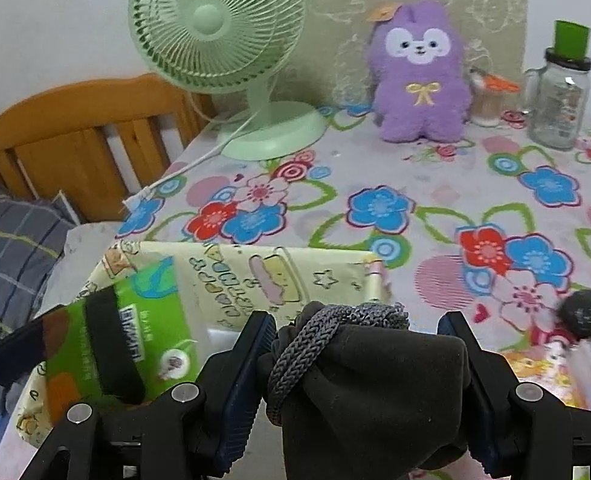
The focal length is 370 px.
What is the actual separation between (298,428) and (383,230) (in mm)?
301

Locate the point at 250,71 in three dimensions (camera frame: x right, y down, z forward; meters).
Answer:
(-0.060, -0.201, 0.416)

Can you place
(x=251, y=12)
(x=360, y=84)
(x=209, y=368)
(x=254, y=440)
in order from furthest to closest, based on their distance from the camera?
(x=360, y=84) > (x=251, y=12) > (x=254, y=440) > (x=209, y=368)

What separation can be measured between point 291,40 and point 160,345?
0.381 metres

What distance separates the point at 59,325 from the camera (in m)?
0.133

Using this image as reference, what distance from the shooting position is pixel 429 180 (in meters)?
0.418

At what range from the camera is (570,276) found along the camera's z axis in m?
0.275

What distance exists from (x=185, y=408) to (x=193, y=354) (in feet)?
0.155

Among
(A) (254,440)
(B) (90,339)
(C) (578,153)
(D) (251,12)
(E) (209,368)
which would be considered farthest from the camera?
(C) (578,153)

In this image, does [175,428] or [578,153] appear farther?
[578,153]

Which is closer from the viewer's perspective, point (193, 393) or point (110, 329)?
point (193, 393)

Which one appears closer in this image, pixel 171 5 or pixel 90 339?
pixel 90 339

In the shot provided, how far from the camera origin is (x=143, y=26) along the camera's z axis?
371 millimetres

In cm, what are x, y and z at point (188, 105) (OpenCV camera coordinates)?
(-20.5, -24.4, 64.2)

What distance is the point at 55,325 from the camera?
5.22 inches

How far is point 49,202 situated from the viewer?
85.8 centimetres

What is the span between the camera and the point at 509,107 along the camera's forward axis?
20.34 inches

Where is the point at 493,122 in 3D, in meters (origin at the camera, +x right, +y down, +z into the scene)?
(0.302, -0.184, 0.497)

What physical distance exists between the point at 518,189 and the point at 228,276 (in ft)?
1.125

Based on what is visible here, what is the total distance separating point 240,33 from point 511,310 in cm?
39.0

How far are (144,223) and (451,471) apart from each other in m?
0.423

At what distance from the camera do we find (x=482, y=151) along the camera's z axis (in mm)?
448

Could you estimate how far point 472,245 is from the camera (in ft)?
1.082
